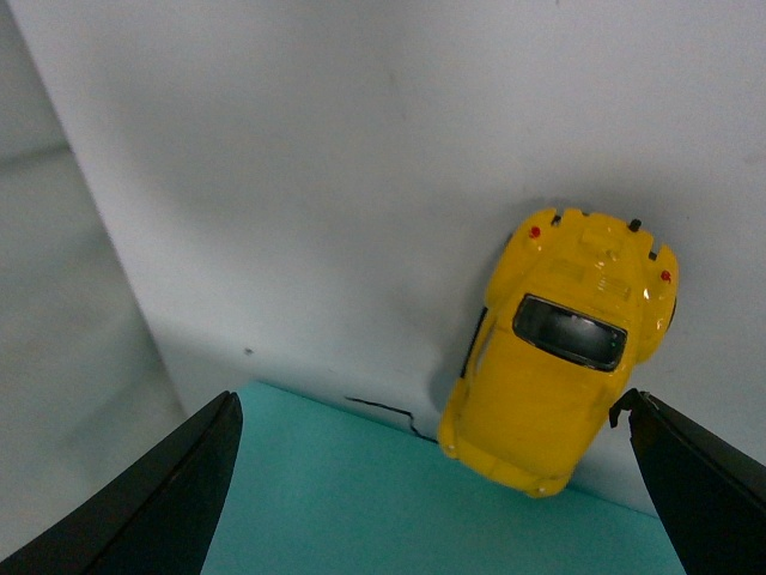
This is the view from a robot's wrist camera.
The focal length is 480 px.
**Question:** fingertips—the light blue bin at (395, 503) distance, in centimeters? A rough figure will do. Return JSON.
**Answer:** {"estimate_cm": 9}

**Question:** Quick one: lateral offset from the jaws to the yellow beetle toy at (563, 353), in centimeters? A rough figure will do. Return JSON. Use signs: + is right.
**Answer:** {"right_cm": 3}

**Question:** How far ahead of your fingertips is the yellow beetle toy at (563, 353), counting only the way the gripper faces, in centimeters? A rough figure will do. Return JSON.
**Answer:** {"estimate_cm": 1}

